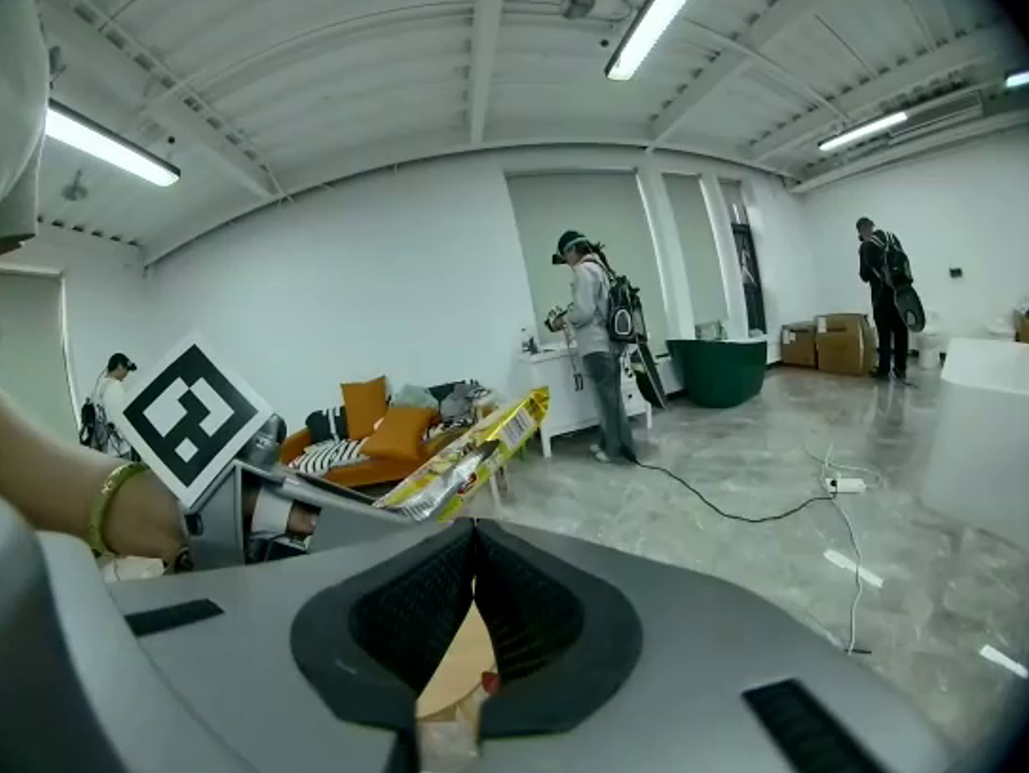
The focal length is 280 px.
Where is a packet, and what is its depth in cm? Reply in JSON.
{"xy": [469, 447], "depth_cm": 22.1}
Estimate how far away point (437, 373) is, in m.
2.455
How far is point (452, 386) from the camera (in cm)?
241.3
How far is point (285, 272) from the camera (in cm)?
225.0
